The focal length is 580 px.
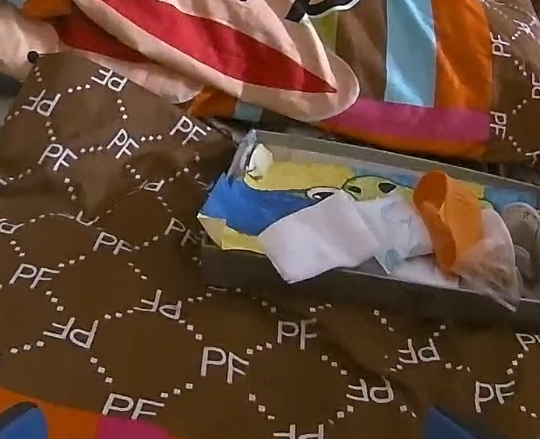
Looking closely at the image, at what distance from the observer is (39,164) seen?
45.1 cm

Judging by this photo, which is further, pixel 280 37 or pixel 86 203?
pixel 280 37

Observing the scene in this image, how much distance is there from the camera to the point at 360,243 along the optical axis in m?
0.373

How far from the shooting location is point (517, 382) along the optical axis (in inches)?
12.68

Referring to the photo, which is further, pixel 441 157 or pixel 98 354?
pixel 441 157

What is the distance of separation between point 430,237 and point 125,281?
21.5 cm

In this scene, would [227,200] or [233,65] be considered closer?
[227,200]

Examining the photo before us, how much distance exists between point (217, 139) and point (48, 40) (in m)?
0.189

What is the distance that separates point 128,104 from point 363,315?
28.1cm

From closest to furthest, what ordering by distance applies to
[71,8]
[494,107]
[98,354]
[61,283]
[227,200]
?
1. [98,354]
2. [61,283]
3. [227,200]
4. [71,8]
5. [494,107]

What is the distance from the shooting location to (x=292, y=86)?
560 millimetres

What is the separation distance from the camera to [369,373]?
0.327m

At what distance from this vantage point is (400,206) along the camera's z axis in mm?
425

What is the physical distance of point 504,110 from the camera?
587 mm

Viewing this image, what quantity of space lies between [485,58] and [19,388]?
54.7 centimetres

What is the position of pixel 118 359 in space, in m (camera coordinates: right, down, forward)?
(-0.083, 0.076, 0.304)

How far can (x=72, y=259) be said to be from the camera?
380mm

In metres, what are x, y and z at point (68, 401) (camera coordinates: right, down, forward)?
(-0.101, 0.090, 0.269)

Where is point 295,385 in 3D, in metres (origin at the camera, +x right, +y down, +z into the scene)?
(0.015, 0.091, 0.313)

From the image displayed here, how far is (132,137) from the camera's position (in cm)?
50.3

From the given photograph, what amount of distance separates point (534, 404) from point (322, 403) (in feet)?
0.420

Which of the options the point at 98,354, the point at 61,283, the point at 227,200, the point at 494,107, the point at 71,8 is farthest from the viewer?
the point at 494,107

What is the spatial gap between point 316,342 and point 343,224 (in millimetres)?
80
